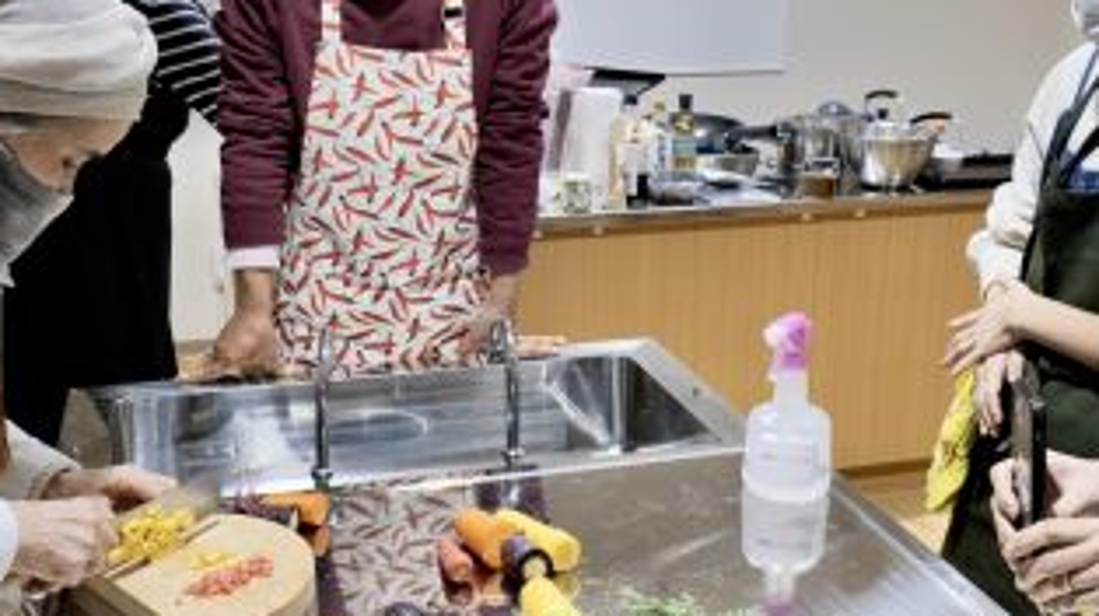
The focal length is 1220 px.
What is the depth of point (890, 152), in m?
3.332
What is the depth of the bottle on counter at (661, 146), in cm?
338.9
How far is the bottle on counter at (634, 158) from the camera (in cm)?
328.5
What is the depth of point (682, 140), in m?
3.479
